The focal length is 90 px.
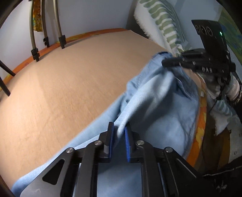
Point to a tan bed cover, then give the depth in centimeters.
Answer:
(75,75), 19.2 centimeters

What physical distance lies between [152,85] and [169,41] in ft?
1.42

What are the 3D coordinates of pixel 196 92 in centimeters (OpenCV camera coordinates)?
(23.2, -2.5, 21.3)

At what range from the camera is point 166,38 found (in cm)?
38.2

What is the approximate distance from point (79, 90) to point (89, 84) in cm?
2.5

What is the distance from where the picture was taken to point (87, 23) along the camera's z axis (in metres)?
0.33

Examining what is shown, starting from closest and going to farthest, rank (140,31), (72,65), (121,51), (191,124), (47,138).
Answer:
(47,138) → (191,124) → (72,65) → (121,51) → (140,31)

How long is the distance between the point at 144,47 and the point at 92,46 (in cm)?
20.4

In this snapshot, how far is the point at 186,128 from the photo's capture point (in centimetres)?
15.5

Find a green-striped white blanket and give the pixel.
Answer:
(163, 22)

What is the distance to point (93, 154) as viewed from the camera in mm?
60

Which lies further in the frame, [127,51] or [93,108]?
[127,51]

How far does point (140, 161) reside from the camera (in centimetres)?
6.5

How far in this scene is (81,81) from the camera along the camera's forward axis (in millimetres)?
186

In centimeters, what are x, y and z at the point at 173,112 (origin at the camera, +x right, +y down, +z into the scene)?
(11.3, 2.6, 17.1)

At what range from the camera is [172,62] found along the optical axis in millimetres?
159

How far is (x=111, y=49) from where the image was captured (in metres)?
0.28

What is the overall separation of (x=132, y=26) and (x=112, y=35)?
0.23 metres

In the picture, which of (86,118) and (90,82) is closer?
(86,118)
